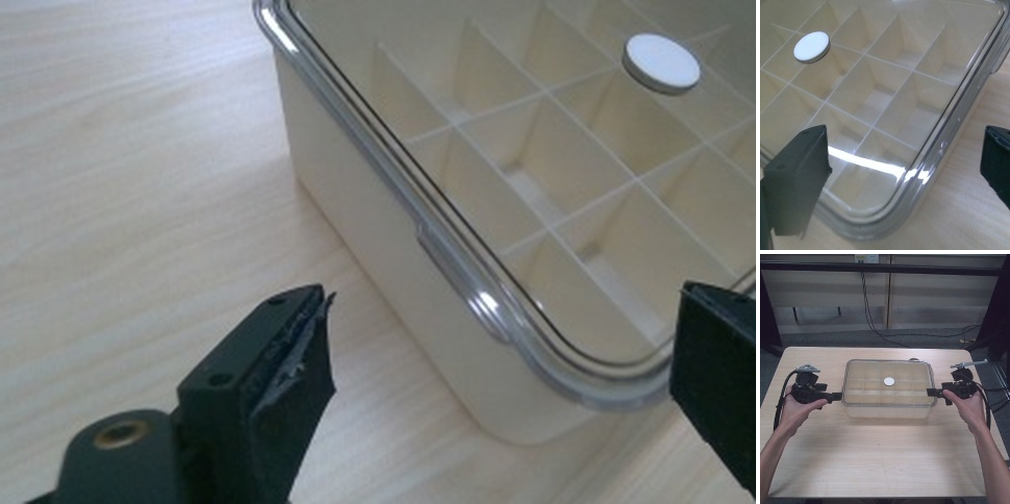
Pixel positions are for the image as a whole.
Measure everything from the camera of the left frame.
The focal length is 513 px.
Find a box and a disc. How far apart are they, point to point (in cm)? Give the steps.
Box: pixel (611, 178), depth: about 24.0 cm
Disc: pixel (660, 61), depth: about 22.4 cm
Offset in the image plane: about 5.1 cm
Depth offset = 24.0 - 22.4 = 1.6 cm
Total distance = sqrt(offset in the image plane^2 + depth offset^2) = sqrt(5.1^2 + 1.6^2) = 5.3 cm
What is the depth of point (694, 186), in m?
0.269
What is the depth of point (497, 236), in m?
0.228
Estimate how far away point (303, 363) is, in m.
0.085
